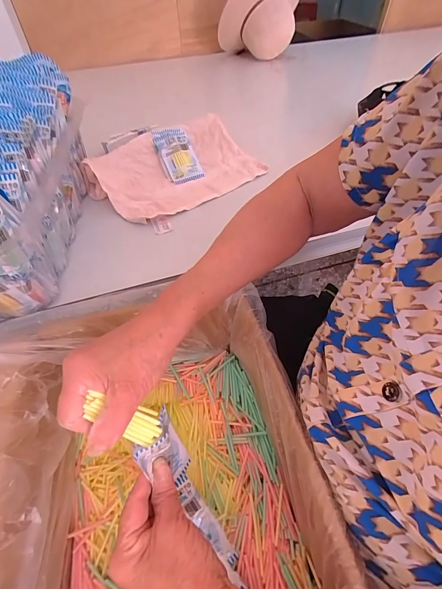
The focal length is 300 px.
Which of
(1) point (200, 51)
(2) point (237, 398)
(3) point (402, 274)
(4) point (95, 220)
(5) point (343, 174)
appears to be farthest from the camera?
(1) point (200, 51)

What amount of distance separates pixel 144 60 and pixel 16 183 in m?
1.255

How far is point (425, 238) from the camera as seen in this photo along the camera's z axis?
0.657 ft

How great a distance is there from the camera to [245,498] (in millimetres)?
392

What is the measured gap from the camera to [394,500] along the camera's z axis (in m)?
0.221

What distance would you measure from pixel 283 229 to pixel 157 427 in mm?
221

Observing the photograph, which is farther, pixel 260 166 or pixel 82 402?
pixel 260 166

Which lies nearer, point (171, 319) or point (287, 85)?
point (171, 319)

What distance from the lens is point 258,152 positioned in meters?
1.508

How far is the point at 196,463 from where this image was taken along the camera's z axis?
412 mm

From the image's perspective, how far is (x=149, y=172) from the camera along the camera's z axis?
60.2 cm

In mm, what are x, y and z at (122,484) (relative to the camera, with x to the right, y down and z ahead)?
(-125, 242, 385)

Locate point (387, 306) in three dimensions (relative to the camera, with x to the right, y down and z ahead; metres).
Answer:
(0.131, 0.010, 0.238)

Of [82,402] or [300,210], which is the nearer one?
[82,402]

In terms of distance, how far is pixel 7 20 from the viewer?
0.981 meters

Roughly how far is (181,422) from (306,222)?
0.336 meters

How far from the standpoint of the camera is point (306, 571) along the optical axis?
1.107ft

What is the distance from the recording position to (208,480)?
15.74 inches

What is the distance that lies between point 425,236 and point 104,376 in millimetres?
247

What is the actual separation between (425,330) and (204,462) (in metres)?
0.325

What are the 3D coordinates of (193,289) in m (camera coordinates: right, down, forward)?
(-0.024, -0.005, 0.263)

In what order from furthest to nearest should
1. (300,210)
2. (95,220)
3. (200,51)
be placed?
1. (200,51)
2. (95,220)
3. (300,210)

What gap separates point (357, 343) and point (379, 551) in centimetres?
15.8
